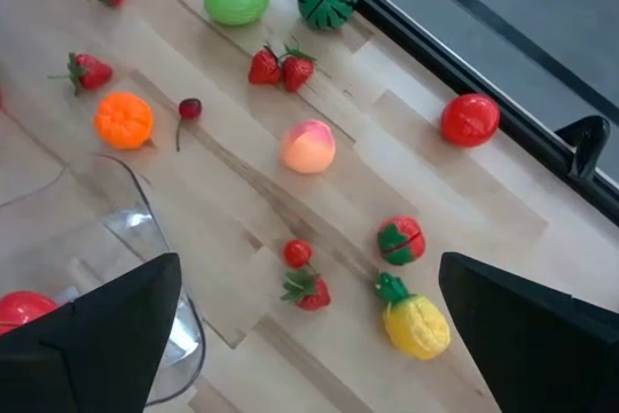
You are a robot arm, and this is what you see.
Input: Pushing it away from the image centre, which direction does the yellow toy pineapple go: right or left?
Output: right
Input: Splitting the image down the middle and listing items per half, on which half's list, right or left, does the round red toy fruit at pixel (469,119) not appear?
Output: left
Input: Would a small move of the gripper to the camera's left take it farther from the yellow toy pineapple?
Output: yes
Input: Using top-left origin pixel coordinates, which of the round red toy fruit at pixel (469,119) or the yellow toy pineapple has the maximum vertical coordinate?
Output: the yellow toy pineapple
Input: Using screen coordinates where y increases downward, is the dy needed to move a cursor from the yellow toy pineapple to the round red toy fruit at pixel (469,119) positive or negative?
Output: negative
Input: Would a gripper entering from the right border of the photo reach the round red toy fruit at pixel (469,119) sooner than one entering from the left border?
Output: yes
